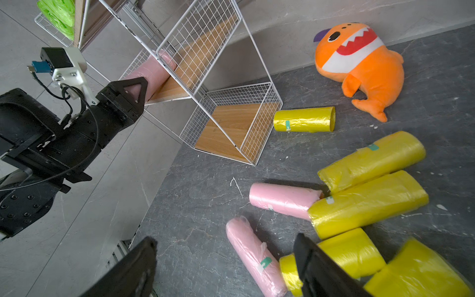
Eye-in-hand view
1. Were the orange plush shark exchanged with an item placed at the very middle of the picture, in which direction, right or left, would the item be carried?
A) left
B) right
B
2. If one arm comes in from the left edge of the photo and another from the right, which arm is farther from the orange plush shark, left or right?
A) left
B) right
A
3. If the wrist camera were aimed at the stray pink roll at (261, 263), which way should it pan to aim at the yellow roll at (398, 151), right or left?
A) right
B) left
A
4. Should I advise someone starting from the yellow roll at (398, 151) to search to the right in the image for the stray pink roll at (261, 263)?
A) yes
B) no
B
